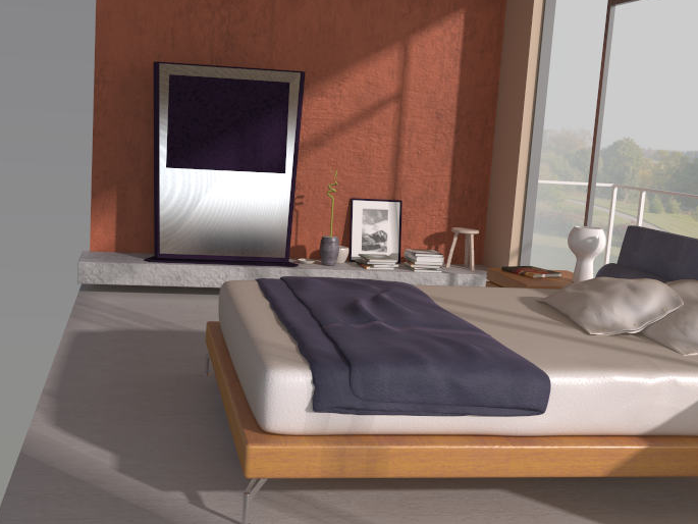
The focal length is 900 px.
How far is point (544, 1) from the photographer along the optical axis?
745 cm

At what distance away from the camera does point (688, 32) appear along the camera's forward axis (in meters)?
22.7

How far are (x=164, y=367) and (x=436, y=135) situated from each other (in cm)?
383

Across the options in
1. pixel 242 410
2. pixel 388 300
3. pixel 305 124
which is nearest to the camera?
pixel 242 410

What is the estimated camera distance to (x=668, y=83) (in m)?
23.0

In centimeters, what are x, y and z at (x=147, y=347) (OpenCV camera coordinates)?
(-126, 53, 556)

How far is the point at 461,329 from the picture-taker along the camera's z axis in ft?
12.8

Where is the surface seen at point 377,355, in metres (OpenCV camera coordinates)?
(0.10, 0.34, 3.34)

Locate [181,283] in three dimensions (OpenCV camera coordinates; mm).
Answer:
(-1335, 175, 7140)

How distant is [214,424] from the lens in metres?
4.22

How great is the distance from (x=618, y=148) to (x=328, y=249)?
17.8m

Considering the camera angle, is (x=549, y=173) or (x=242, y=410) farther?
(x=549, y=173)

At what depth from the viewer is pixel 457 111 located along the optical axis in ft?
26.4

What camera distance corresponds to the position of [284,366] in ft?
10.6

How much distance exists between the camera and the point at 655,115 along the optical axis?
23.2 meters

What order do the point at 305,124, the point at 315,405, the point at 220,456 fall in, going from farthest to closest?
the point at 305,124 → the point at 220,456 → the point at 315,405

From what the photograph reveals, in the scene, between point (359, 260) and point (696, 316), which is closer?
point (696, 316)

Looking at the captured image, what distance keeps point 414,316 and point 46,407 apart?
1822mm

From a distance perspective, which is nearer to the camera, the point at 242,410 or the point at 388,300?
the point at 242,410

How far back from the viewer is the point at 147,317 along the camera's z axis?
6.38m

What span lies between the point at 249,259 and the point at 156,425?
328 centimetres

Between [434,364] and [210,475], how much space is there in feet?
3.43

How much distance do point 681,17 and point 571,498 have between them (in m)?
21.5
